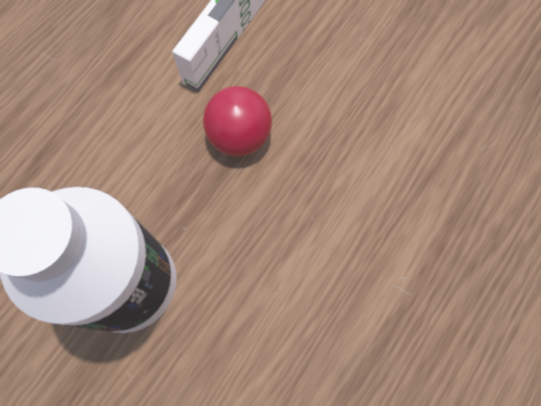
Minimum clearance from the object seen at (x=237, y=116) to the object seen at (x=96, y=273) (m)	0.061
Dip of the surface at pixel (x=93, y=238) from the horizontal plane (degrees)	57
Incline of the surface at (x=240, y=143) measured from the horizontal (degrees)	66
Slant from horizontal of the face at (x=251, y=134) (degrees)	56
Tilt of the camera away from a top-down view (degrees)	17
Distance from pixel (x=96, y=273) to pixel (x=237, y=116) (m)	0.118
